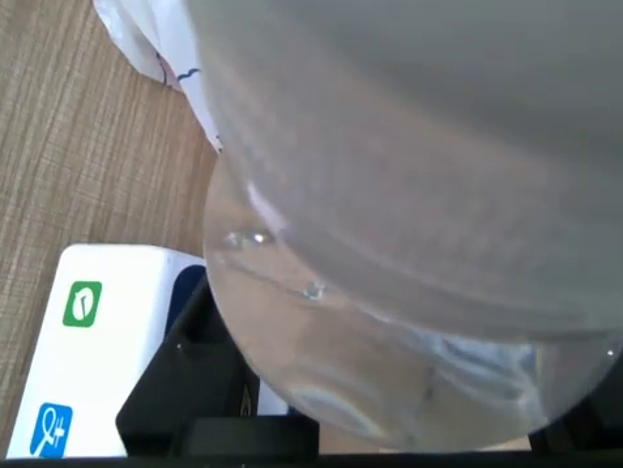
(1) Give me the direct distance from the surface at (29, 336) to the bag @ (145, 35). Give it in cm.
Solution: About 15.1 centimetres
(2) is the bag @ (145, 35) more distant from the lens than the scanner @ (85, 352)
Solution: Yes
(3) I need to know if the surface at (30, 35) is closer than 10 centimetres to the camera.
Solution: No
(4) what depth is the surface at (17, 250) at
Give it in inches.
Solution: About 6.9 inches
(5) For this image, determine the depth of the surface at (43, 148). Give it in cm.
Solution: About 18.5 centimetres
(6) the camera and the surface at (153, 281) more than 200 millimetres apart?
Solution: No
